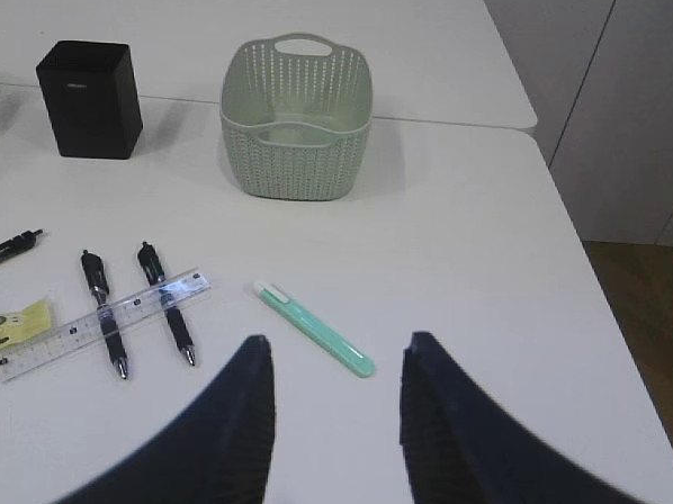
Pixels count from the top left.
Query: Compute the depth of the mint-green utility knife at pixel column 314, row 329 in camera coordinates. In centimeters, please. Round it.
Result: about 45 cm
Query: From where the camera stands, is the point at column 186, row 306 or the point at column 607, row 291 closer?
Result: the point at column 186, row 306
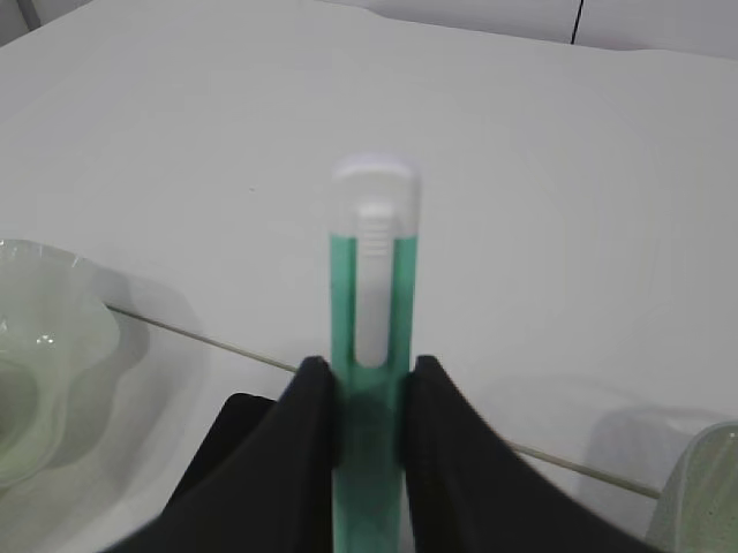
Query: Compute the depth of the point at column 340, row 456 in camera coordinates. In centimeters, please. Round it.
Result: about 11 cm
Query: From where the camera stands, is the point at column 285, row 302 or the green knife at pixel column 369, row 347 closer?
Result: the green knife at pixel column 369, row 347
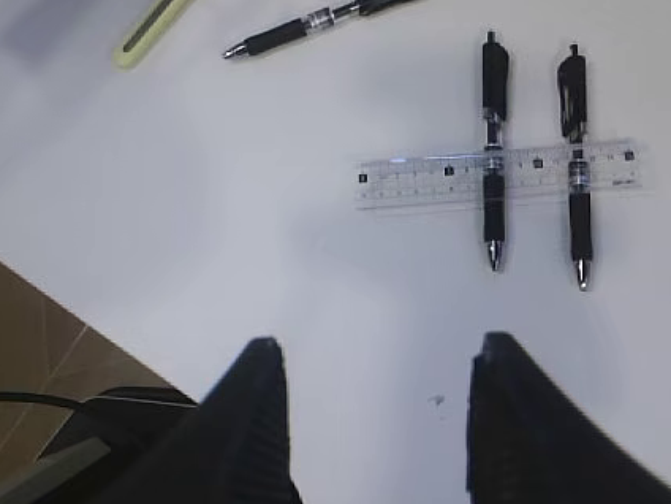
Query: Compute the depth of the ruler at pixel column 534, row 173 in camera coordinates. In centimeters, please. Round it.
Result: about 43 cm
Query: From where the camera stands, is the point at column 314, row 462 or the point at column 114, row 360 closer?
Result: the point at column 314, row 462
